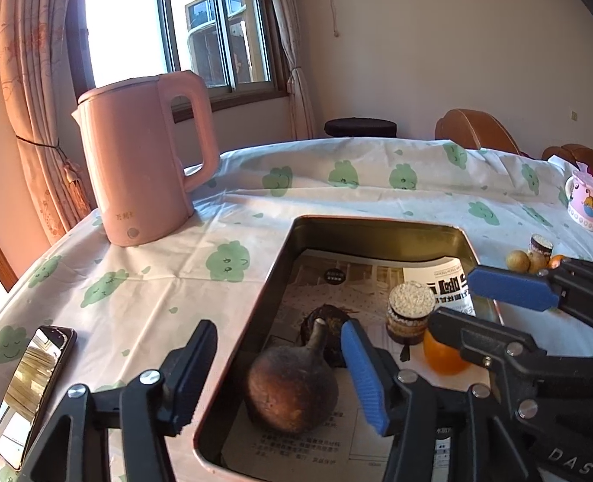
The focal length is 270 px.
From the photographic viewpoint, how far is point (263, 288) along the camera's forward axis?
0.154 metres

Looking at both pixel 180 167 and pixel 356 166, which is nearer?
pixel 180 167

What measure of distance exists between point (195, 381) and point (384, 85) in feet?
8.482

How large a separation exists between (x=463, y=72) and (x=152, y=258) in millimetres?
2656

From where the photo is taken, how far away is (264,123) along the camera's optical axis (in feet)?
6.050

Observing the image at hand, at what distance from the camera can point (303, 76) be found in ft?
6.597

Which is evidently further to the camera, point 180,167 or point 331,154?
point 331,154

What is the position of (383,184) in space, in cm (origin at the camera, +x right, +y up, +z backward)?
(12.9, 8.3, -37.0)

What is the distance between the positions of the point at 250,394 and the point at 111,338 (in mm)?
156

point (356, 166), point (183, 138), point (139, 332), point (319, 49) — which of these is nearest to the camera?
point (139, 332)

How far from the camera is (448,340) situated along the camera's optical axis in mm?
100

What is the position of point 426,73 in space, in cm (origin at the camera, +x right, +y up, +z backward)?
(117.9, 150.4, -180.9)

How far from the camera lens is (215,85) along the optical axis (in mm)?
1470

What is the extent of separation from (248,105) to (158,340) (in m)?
1.796

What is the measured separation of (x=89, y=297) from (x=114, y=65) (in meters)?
1.188

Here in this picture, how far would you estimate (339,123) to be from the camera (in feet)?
6.523

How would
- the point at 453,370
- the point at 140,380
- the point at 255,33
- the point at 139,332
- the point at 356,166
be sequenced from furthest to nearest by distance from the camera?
the point at 255,33 > the point at 356,166 > the point at 139,332 > the point at 453,370 > the point at 140,380

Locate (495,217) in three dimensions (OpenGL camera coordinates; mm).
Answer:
(278, 37, -290)

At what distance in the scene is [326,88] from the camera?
2218 mm

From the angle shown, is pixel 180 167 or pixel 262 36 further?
pixel 262 36

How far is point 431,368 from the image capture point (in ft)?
0.454

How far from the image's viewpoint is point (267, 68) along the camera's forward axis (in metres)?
1.889

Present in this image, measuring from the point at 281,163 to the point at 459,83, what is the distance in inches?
94.17
